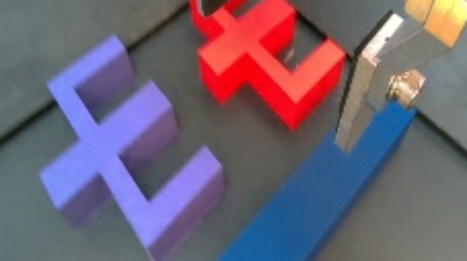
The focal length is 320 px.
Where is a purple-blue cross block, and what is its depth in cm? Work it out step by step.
Pixel: (101, 165)
Edges: (52, 80), (182, 239)
Apparent size = sqrt((182 - 52)^2 + (239 - 80)^2) = 205 px
Actual size: about 15.8 cm
Depth = focal length * actual size / apparent size = 320 * 15.8 / 205 = 24.7 cm
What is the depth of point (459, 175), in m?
0.270
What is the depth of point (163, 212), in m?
0.223
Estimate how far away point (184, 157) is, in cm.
27.9
